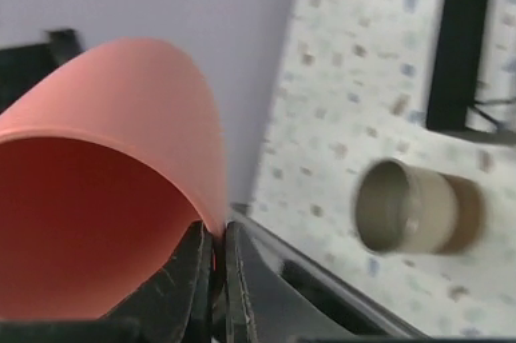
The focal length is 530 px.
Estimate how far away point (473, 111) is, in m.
0.41
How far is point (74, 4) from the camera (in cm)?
69.6
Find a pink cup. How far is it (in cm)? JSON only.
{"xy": [70, 200], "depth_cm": 18.8}
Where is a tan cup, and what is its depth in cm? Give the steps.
Position in the image: (441, 204)
Opposite edges: (354, 205), (484, 208)
Apparent size = sqrt((484 - 354)**2 + (208 - 205)**2) = 130 px
Physical size ~ 10.0 cm
Depth = focal length * physical size / apparent size = 530 * 10.0 / 130 = 40.8 cm
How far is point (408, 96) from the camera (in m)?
0.52
